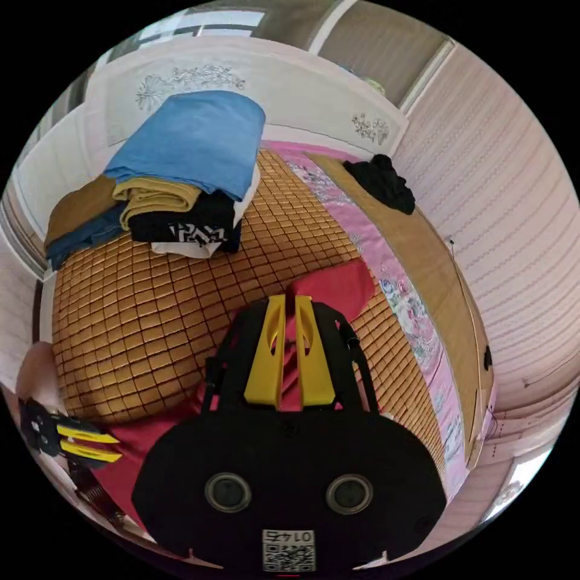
The depth of the point at (306,447) is four centimetres.
The point at (413,303) is at a depth of fifty-one centimetres.
The range from the camera to the point at (158,310) is twenty-four centimetres.
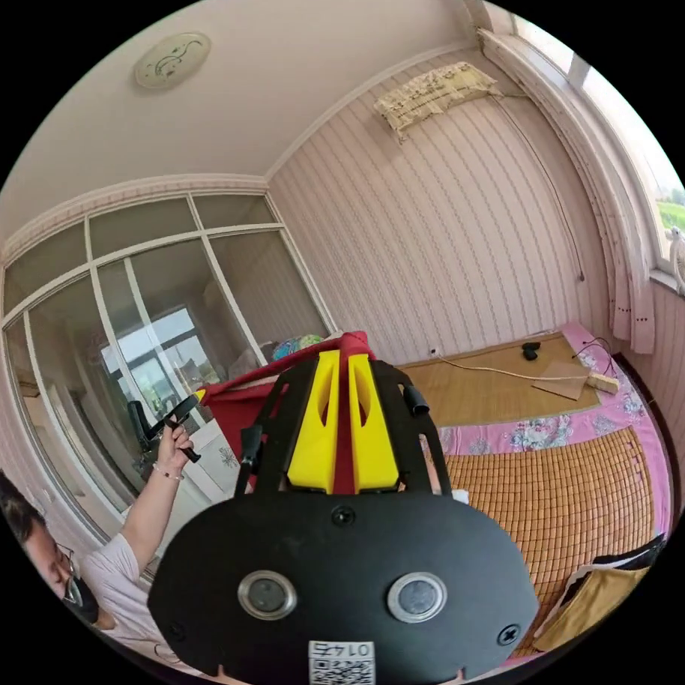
The depth of the point at (407,345) is two hundred twenty-two centimetres.
The point at (408,202) is at a depth of one hundred fifty-eight centimetres.
The range from the camera to the point at (207,203) is one hundred sixty-five centimetres.
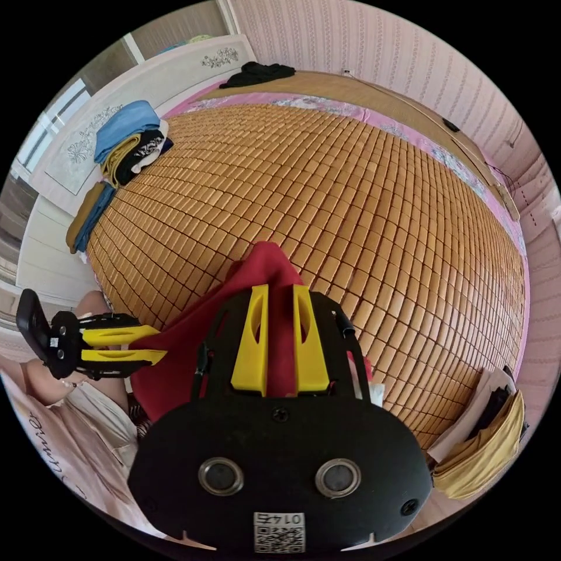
The depth of the point at (397,256) is twenty-five centimetres.
The point at (402,346) is at a depth of twenty-one centimetres.
The range from the camera to the point at (306,258) is twenty-six centimetres.
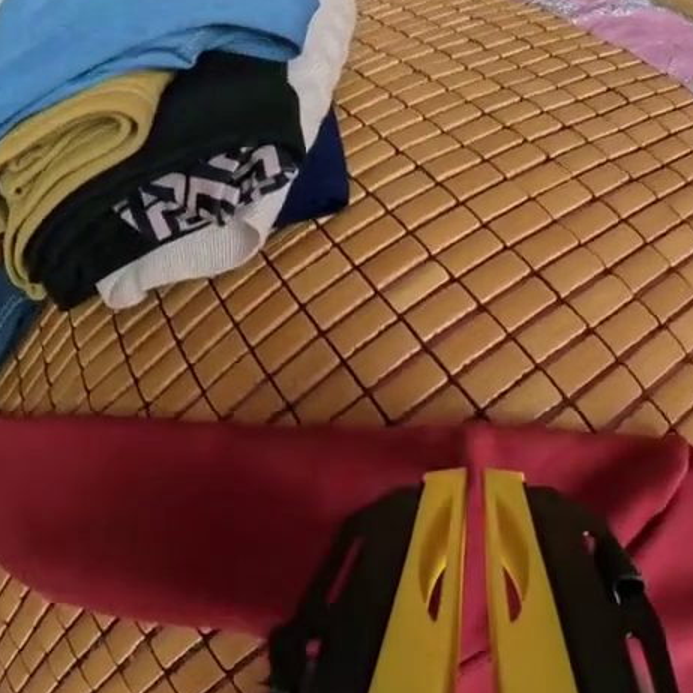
The depth of the point at (606,318) is twenty-one centimetres.
The point at (218,570) is at a depth of twenty centimetres.
The range from the camera to the point at (627,126) is twenty-eight centimetres.
